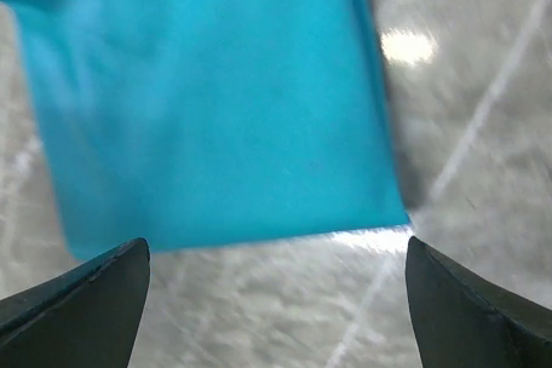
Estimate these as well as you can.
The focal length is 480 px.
the teal cloth at column 202, row 61 distance along gripper axis: 11.2 cm
the teal cloth at column 202, row 61 left or right of hand: left
